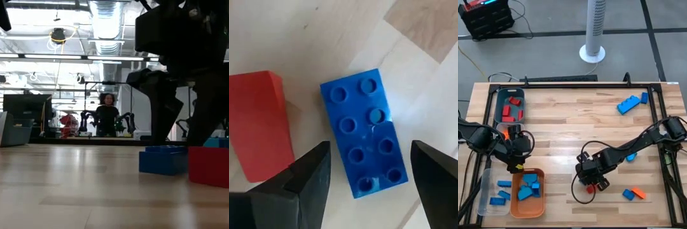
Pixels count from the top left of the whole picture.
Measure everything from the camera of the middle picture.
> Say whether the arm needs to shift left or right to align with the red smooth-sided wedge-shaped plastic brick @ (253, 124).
Left
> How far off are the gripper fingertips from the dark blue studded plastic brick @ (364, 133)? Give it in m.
0.010 m
